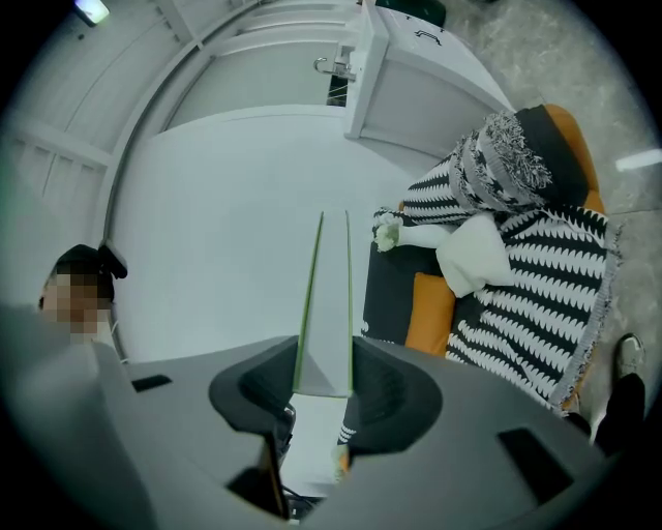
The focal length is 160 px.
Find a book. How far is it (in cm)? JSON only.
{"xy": [326, 312], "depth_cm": 11.6}
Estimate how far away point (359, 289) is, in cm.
68.6
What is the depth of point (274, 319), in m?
0.681
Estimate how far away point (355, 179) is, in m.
0.666
